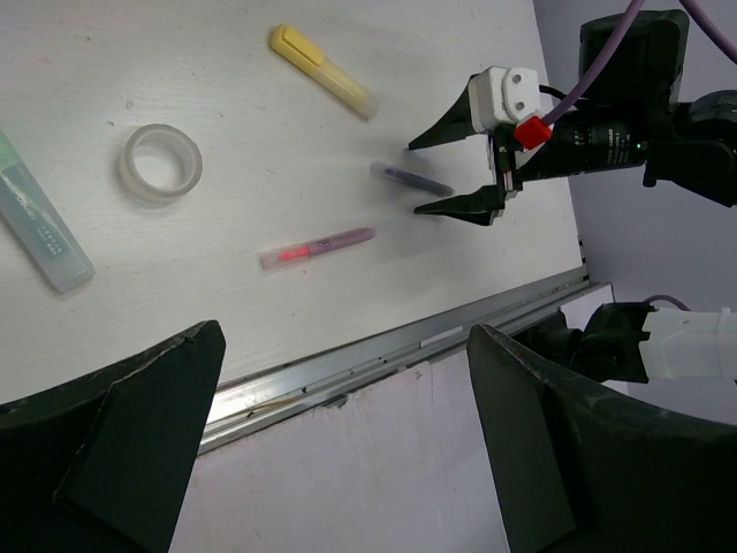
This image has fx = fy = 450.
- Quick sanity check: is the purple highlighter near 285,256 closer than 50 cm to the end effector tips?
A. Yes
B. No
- A
